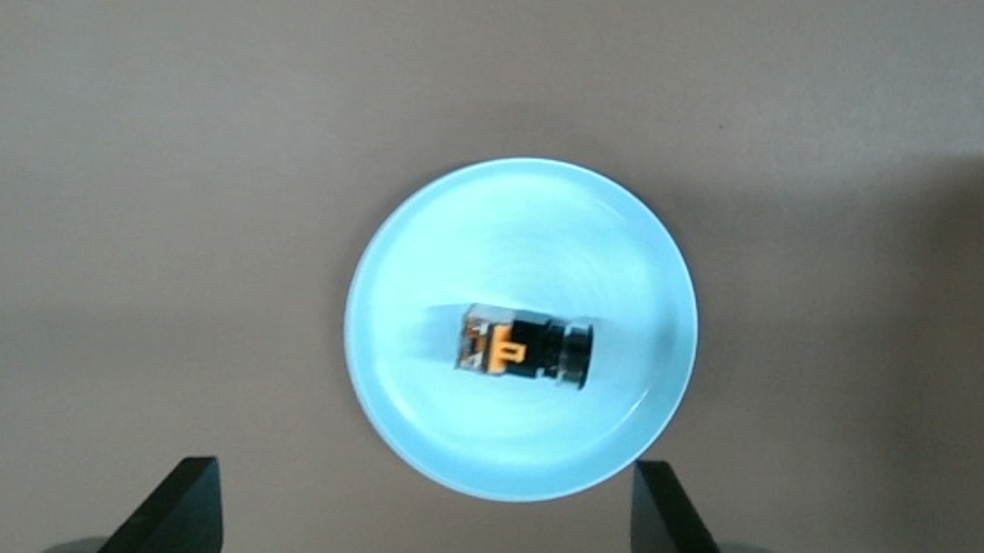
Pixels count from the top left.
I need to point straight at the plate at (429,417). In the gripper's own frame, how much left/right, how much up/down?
left 1.3 centimetres and down 5.9 centimetres
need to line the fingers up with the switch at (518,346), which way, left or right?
right
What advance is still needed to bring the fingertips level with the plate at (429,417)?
about 22.0 centimetres
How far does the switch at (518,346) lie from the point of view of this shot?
about 35.1 centimetres
